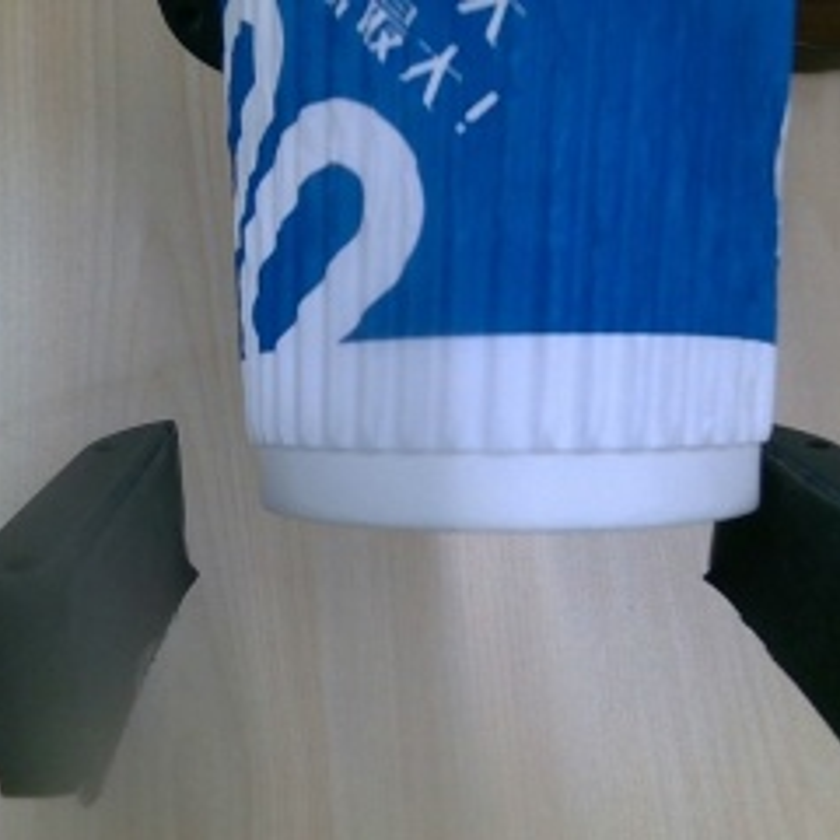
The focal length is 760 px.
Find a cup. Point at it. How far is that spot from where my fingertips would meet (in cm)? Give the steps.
Where the fingertips would meet: pixel (440, 463), depth ~ 11.2 cm
Cup: pixel (509, 152), depth ~ 6.7 cm
Forward = object depth - fingertip depth = 6.7 - 11.2 = -4.5 cm
Right of the fingertips ~ 0.2 cm
Down from the fingertips ~ -3.0 cm
Straight-line distance = sqrt(forward**2 + right**2 + down**2) = sqrt((-4.5)**2 + 0.2**2 + (-3.0)**2) = 5.4 cm
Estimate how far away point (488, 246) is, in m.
0.068
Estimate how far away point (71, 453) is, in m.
0.201
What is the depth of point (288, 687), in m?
0.196
